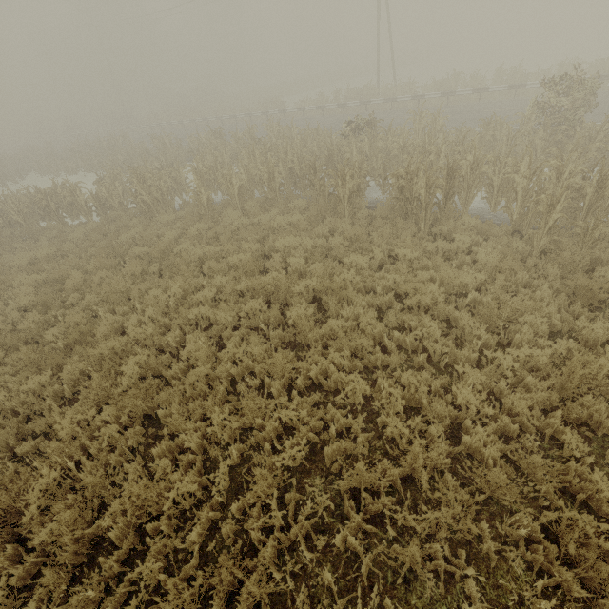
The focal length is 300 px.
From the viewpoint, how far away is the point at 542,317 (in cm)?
568

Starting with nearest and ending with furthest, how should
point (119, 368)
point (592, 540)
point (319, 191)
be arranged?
point (592, 540) < point (119, 368) < point (319, 191)

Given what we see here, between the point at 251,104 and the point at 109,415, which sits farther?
the point at 251,104

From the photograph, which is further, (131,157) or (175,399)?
(131,157)

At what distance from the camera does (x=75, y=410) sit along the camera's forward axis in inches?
213

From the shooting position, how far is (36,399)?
19.6 ft

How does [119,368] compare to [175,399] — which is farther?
[119,368]

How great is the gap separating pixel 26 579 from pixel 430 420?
5704mm

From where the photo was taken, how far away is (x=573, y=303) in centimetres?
592

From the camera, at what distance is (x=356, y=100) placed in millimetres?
25531

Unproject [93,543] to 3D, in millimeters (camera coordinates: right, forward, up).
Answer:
(-2826, 4082, -3208)

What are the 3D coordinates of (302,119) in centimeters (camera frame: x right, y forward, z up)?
(-20, 2606, 1584)

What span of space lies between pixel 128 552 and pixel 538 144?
14850 mm

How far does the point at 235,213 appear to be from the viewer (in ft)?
36.3

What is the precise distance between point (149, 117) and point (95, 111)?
2491 centimetres

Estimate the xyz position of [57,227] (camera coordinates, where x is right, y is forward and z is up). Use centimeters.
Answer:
(-1095, 1351, 340)

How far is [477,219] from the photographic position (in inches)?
327

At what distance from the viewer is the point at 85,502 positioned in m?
4.54

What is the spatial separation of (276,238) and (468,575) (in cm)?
863

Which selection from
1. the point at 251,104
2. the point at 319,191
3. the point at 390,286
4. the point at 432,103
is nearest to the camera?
the point at 390,286

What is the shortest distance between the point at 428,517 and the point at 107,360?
5981mm
